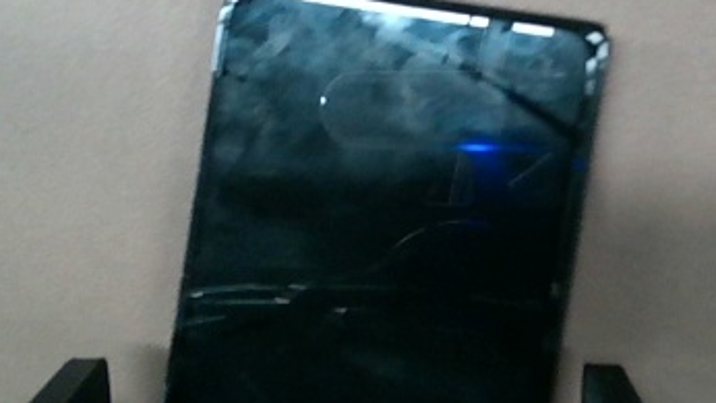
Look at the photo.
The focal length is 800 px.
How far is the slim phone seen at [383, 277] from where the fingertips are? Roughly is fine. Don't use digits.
Three centimetres.
